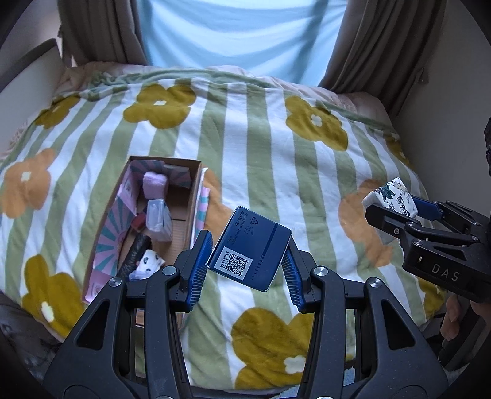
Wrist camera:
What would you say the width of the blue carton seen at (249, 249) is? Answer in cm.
Roughly 3.6 centimetres
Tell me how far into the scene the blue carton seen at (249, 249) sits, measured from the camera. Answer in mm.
Roughly 98 millimetres
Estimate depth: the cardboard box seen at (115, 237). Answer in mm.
Roughly 293 millimetres
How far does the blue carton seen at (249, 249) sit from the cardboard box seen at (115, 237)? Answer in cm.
Roughly 32.6 centimetres
